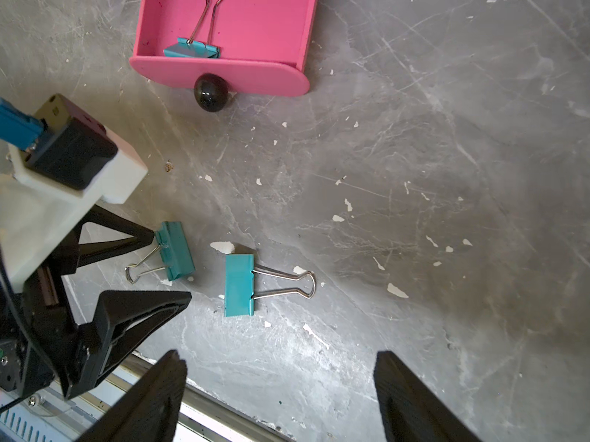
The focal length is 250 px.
**the round knob located at (x=210, y=86), width
Use metres. Format: JSON**
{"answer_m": 0.031}

